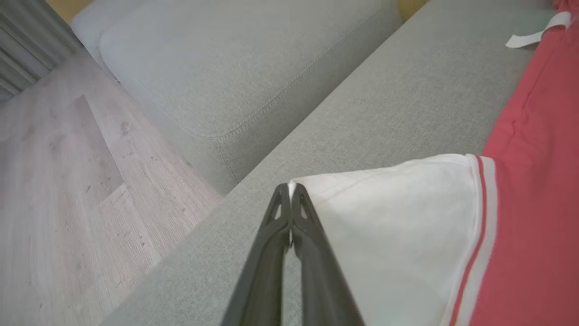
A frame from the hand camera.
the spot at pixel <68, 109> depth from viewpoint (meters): 1.445
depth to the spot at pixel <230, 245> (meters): 0.207
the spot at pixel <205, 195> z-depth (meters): 0.729
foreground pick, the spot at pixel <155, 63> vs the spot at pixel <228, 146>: spot at pixel <228, 146>
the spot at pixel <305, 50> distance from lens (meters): 0.405
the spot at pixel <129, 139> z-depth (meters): 1.030
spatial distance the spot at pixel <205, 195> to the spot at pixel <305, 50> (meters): 0.539
